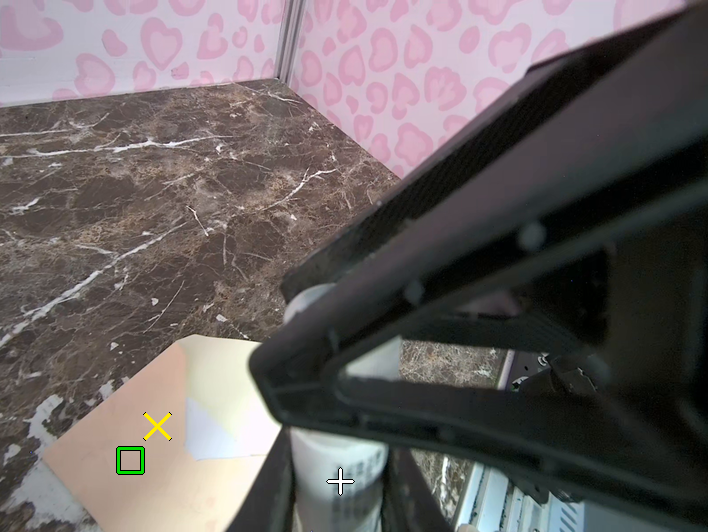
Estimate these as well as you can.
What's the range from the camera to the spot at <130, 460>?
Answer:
about 22.0 cm
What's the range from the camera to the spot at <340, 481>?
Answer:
about 6.5 cm
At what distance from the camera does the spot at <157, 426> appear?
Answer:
about 23.8 cm
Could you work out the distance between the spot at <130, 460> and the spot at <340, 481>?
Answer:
about 24.9 cm
